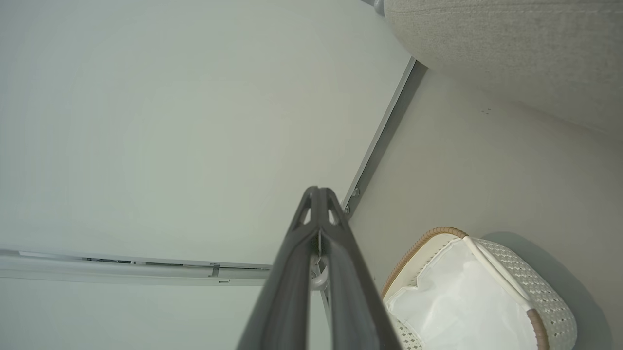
Query: From the point at (x=153, y=182), how far is the point at (x=470, y=178) (inches)?
Result: around 32.7 inches
Query: I want to know how far the point at (x=217, y=271) is from the camera. Report lengths in inches.
Result: around 34.3 inches
Query: Depth check: is the point at (x=470, y=178) in front of the point at (x=342, y=158) from the camera's point of view?
Result: yep
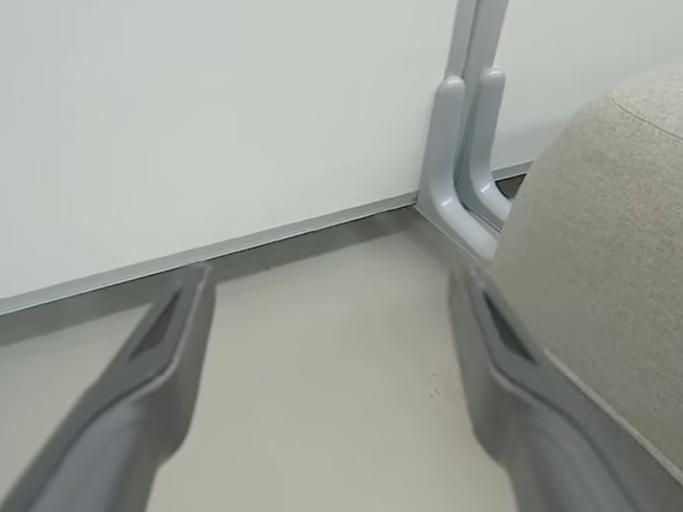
Query: From the point at (x=655, y=100), how far is the point at (x=25, y=225) (inches)?
Result: around 21.5 inches
Query: I want to know how far the point at (x=102, y=147) is from the camera. Report lengths in inches.
Result: around 20.9 inches
